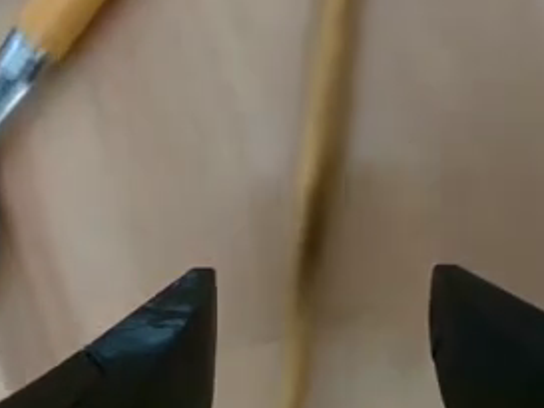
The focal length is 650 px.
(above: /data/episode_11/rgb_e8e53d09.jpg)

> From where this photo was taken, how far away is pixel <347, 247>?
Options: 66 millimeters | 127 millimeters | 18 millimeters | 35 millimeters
127 millimeters
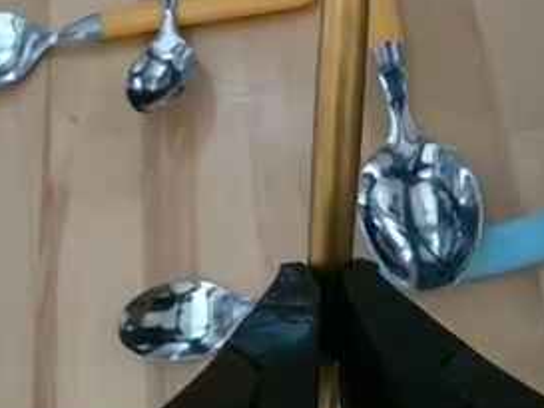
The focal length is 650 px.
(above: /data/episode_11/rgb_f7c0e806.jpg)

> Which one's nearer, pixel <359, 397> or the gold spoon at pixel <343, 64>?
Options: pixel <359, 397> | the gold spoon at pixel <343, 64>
pixel <359, 397>
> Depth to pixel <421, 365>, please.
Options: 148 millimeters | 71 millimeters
71 millimeters
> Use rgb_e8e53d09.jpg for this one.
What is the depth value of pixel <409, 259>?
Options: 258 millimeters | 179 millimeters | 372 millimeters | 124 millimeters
124 millimeters
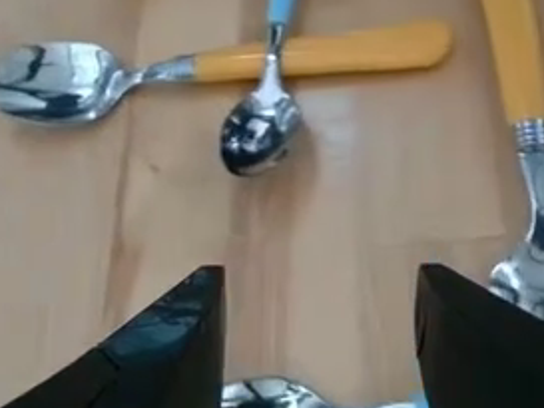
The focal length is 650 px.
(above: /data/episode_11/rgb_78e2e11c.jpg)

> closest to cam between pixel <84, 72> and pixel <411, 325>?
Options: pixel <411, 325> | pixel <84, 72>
pixel <411, 325>
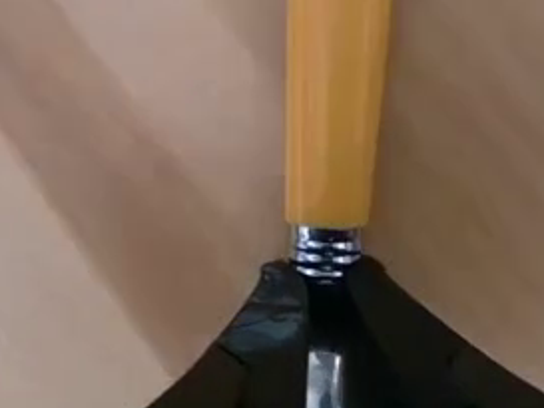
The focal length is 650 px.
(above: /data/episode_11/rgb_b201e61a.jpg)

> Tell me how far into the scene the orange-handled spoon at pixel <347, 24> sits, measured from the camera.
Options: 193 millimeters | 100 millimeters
100 millimeters
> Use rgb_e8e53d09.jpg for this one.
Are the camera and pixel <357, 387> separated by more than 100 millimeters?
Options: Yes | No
Yes
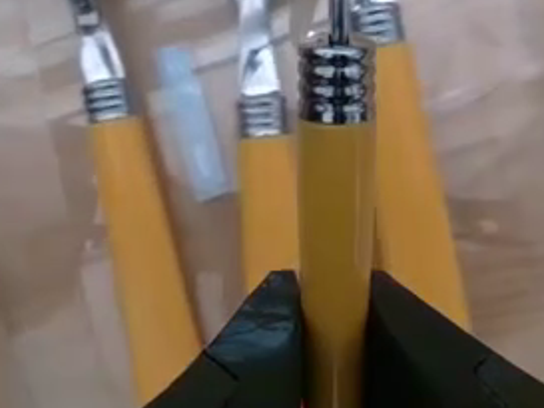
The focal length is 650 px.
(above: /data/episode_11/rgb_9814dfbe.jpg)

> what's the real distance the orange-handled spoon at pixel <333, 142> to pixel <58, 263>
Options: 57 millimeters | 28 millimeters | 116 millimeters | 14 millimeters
116 millimeters
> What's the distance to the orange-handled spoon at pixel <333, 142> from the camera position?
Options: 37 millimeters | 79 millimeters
79 millimeters
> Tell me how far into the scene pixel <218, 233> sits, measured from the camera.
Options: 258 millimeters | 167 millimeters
167 millimeters
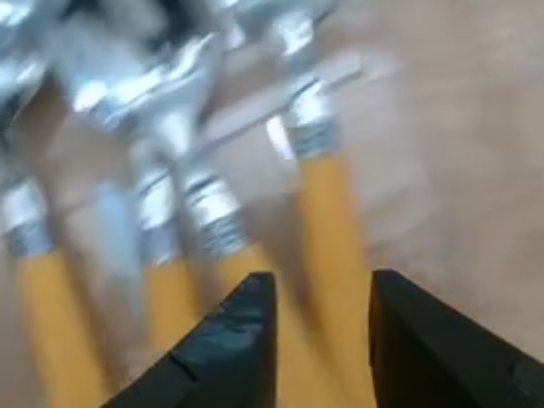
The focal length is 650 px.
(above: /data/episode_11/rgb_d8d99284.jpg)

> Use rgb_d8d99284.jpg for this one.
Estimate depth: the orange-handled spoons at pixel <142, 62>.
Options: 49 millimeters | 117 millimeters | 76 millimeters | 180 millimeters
180 millimeters
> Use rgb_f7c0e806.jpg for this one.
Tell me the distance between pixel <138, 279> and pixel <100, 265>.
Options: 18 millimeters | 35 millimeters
18 millimeters
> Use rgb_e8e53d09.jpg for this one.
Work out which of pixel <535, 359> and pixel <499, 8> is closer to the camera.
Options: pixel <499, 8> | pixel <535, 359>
pixel <535, 359>
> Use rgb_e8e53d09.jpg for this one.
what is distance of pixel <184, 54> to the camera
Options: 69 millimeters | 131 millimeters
131 millimeters
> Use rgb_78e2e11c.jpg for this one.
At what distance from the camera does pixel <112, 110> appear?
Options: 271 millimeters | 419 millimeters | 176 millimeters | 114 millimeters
271 millimeters
